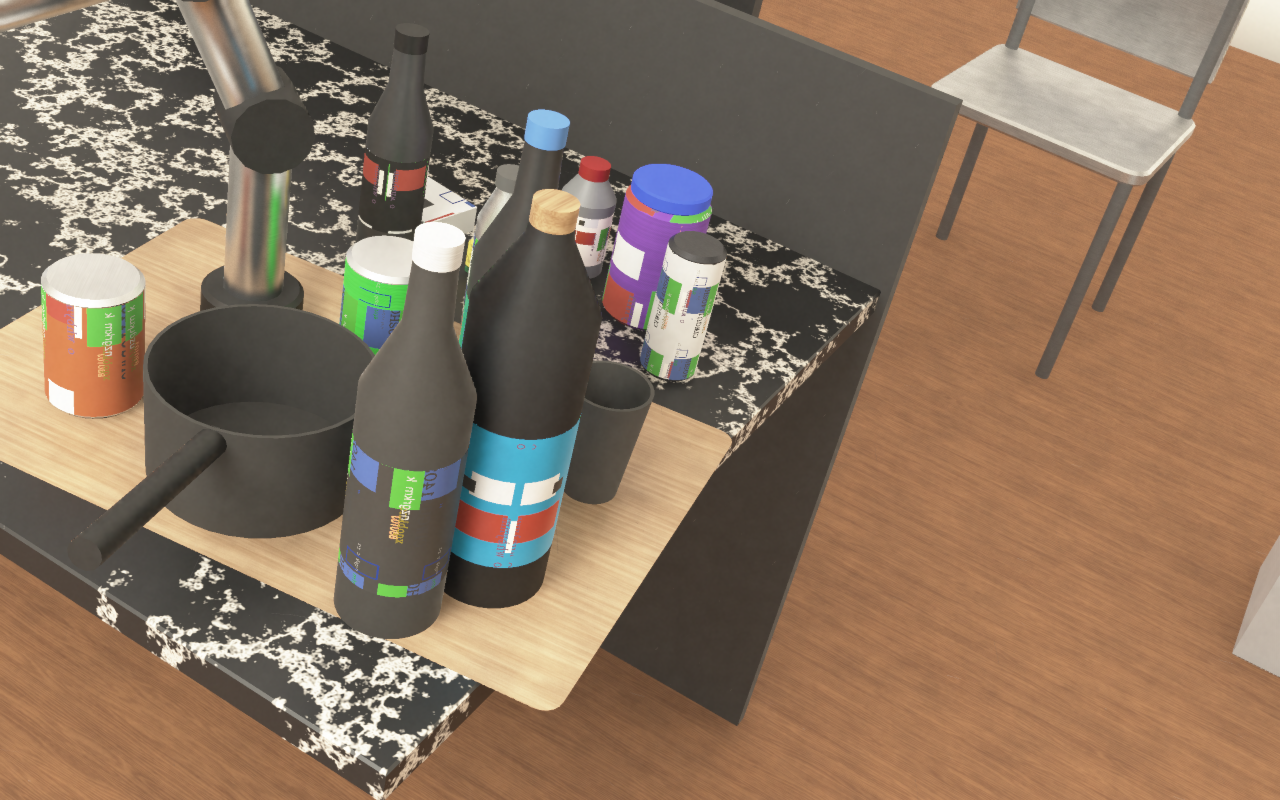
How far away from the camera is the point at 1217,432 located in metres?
2.841

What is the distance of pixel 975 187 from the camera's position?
11.702ft

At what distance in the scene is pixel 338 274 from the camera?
4.498ft

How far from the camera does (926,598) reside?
2.248m

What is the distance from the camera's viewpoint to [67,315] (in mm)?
1072

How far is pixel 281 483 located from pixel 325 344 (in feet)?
0.503

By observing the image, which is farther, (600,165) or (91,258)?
(600,165)

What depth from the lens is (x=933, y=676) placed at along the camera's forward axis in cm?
210.7

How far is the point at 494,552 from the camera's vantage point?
3.343 ft

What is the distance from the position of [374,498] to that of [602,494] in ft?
0.880

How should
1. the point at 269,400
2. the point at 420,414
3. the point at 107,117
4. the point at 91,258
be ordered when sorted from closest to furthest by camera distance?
the point at 420,414 → the point at 91,258 → the point at 269,400 → the point at 107,117

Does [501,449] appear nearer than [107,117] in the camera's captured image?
Yes

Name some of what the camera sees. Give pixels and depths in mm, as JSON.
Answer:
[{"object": "cup", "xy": [607, 430], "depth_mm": 1118}, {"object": "can", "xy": [93, 335], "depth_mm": 1082}]

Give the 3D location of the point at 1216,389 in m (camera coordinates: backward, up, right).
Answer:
(-2.982, 0.022, 1.183)

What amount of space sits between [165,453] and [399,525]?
0.681ft

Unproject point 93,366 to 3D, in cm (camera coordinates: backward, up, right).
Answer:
(-109.8, 2.5, -41.3)

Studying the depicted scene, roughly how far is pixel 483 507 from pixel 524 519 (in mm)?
30

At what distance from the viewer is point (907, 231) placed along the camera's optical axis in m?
1.522
